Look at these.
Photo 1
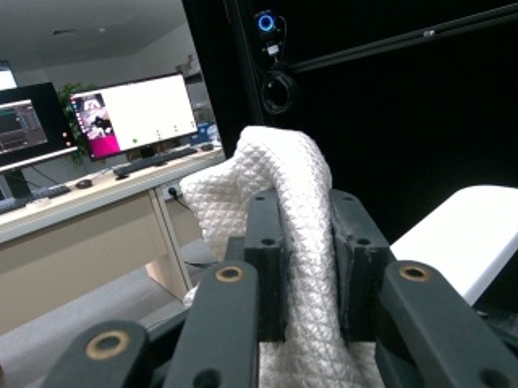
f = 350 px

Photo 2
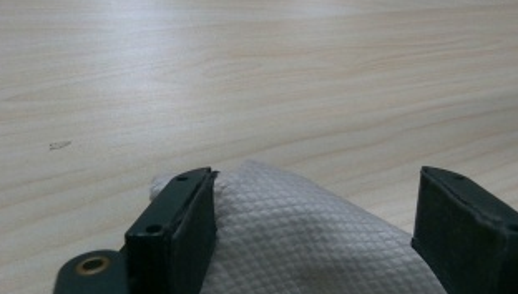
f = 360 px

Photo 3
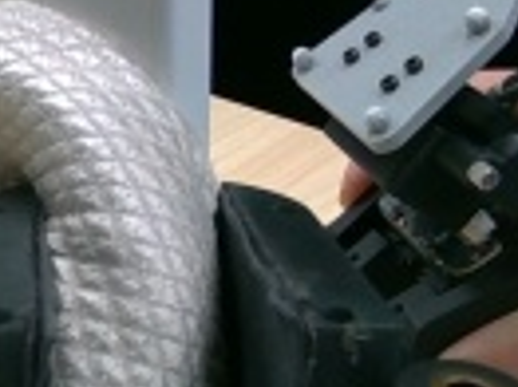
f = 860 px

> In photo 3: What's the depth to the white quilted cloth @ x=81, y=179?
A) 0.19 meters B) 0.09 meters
B)
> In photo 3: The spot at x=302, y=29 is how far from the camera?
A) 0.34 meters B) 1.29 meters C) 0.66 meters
B)
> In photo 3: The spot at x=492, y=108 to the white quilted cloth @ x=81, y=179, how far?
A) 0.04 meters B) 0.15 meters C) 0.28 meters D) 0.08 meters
B)
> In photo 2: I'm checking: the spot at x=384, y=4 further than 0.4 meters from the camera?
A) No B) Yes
A)
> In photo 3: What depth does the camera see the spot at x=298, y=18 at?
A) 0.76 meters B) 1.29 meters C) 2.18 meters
B)
